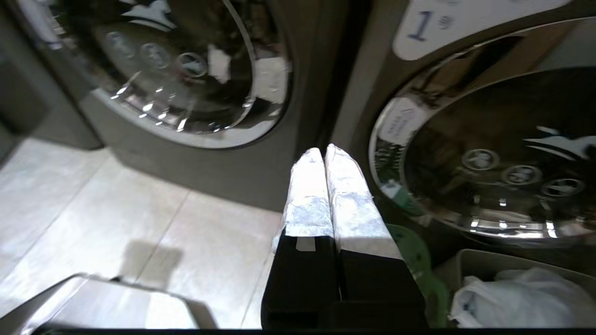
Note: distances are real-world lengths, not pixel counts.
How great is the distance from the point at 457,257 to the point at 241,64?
0.671 m

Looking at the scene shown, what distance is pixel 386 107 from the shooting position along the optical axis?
1.667 feet

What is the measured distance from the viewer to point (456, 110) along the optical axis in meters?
0.470

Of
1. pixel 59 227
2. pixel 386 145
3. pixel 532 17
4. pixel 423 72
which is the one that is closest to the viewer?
pixel 532 17

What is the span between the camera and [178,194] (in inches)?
41.28

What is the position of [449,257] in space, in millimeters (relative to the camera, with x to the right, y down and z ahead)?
(407, 241, 810)

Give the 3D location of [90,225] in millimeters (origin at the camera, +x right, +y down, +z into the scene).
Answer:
(-667, 182, 958)

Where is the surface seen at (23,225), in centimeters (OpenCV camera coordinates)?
(-85.7, 17.8, 93.5)

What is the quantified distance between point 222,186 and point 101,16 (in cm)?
55.5

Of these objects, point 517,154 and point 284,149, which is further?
point 284,149

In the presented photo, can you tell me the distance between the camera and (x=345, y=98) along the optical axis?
0.560 meters

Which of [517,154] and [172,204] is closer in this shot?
[517,154]

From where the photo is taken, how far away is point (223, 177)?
36.46 inches

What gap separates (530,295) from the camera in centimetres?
66.6

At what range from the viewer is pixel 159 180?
1.067 metres

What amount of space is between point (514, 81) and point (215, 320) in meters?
0.890

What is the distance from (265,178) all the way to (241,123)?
0.227 metres

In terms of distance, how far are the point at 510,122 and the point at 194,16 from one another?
540 mm

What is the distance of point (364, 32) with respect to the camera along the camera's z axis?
443 millimetres

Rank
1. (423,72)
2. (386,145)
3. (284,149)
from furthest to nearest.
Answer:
(284,149) > (386,145) > (423,72)

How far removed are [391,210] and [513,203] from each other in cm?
25.2

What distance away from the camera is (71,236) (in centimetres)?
93.3

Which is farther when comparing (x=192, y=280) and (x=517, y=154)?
(x=192, y=280)
